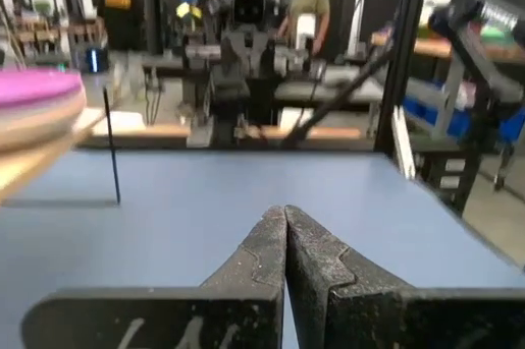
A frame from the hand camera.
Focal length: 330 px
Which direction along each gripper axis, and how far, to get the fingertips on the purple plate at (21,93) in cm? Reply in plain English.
I can touch the purple plate with my fingertips by moving 21.9cm left, 2.0cm up and 20.1cm forward.
